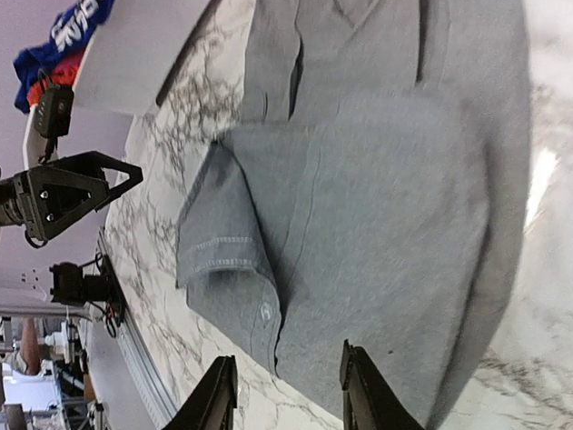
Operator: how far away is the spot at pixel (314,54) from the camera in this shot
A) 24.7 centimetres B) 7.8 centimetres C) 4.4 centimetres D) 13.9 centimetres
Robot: A
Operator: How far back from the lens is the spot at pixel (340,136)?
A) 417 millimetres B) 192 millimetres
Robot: B
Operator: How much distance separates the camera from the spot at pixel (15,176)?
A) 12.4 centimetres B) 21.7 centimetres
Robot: B
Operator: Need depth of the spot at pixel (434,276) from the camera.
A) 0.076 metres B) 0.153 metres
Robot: B
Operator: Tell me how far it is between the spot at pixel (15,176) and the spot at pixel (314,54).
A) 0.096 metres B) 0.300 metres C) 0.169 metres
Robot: B
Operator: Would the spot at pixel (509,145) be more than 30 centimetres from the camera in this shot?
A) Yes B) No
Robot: B
